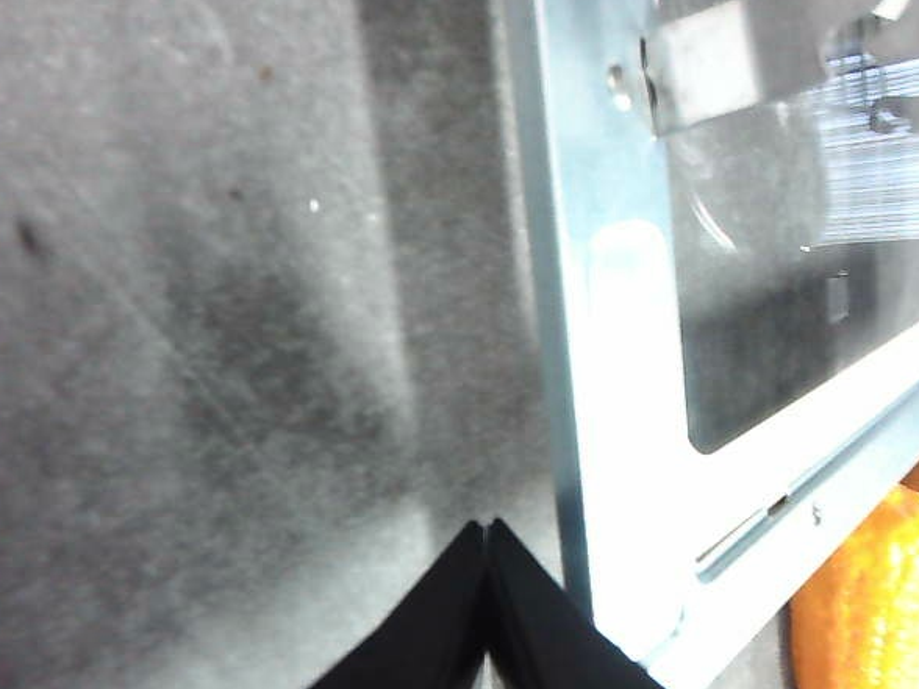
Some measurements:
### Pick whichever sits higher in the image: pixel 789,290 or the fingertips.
pixel 789,290

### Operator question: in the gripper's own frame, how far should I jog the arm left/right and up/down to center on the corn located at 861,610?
12 cm right, then 9 cm down

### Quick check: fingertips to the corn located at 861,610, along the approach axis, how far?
9 cm

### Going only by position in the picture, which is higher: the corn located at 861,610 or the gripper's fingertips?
the gripper's fingertips

